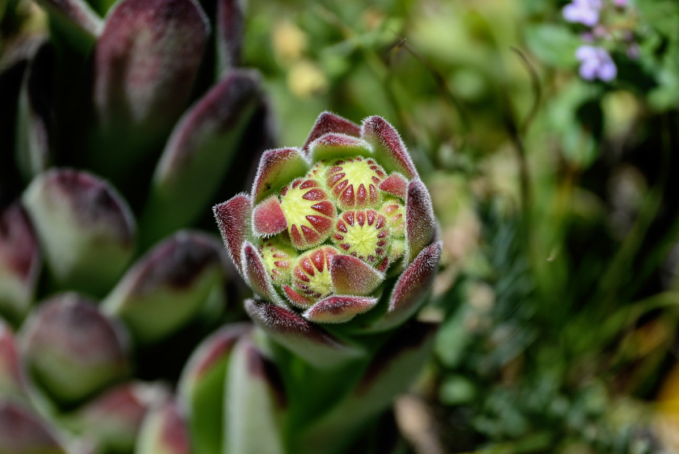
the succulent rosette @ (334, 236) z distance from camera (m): 0.105
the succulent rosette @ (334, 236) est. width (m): 0.027
